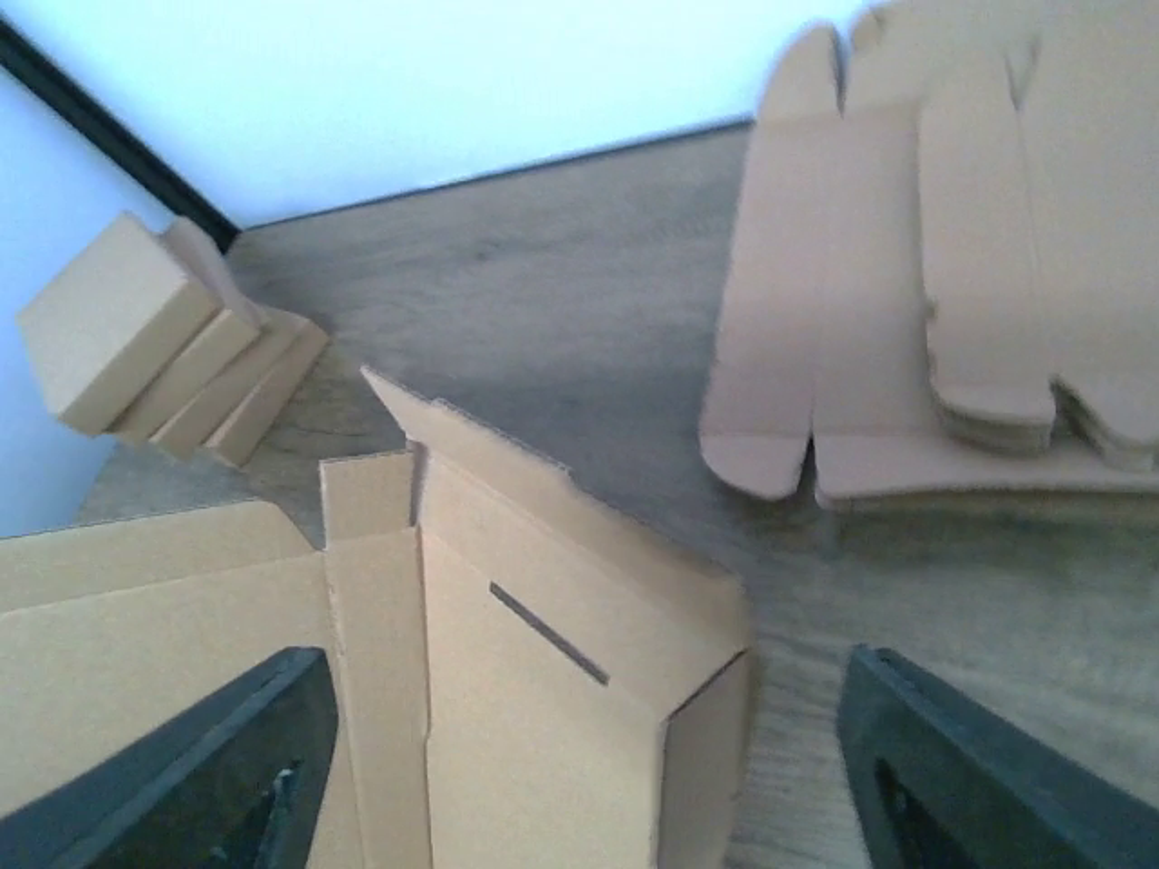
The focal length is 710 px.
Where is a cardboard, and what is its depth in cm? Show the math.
Position in the image: (111, 321)
Edge pixels: (42, 392), (172, 255)
Size in pixels = sqrt((172 - 42)^2 + (392 - 255)^2) = 189 px
Physical size ≈ 13.5 cm
Depth = focal length * physical size / size in pixels = 710 * 13.5 / 189 = 50.7 cm
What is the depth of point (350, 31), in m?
0.566
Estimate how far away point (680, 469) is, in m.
0.401
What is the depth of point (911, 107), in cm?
44.9
